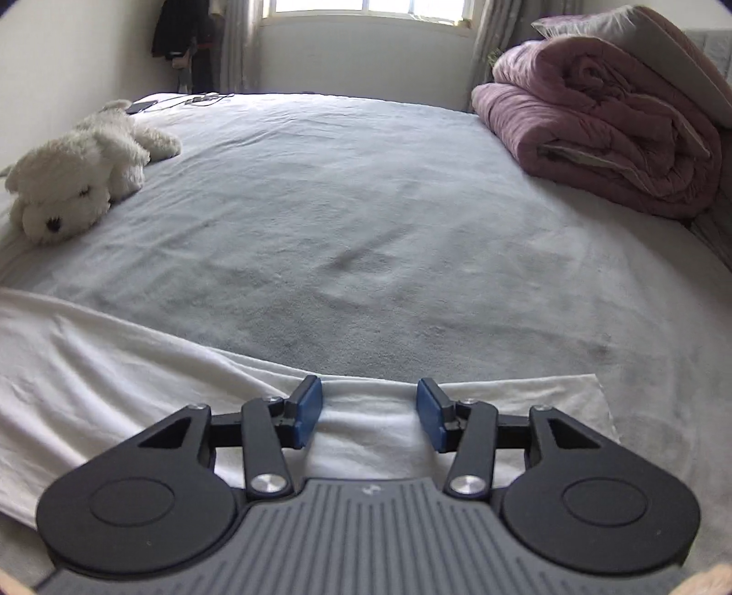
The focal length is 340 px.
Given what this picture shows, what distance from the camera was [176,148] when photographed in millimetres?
439

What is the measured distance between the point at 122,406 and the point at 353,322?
0.139 m

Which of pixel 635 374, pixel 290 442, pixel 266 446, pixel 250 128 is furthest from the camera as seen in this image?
pixel 250 128

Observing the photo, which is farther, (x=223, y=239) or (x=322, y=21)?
(x=322, y=21)

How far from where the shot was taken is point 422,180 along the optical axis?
400 millimetres

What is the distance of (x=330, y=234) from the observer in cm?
27.5

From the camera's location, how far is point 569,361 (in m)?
0.184

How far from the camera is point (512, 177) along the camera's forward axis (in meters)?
0.466

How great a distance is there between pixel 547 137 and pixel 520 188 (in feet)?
0.520

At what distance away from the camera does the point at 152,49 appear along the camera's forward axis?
1428 mm

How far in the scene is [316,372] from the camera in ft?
0.558

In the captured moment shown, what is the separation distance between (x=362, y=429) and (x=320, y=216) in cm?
21.6

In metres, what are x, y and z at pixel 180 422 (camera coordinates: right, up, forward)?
(-0.048, -0.031, 0.075)

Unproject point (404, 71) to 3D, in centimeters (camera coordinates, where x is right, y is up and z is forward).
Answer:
(22.7, 145.1, 176.4)

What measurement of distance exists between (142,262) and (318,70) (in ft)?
7.271

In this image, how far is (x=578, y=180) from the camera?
19.38 inches

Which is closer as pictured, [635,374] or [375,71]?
[635,374]

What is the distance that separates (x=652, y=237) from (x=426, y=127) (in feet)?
1.725

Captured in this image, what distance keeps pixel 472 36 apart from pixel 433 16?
325 mm

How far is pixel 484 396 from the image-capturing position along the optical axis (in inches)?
6.21

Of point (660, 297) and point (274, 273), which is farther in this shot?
point (660, 297)

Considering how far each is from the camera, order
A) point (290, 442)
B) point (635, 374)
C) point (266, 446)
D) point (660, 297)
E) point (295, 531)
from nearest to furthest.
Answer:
1. point (295, 531)
2. point (266, 446)
3. point (290, 442)
4. point (635, 374)
5. point (660, 297)

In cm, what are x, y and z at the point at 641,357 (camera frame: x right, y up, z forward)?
(20.1, -4.0, 18.9)
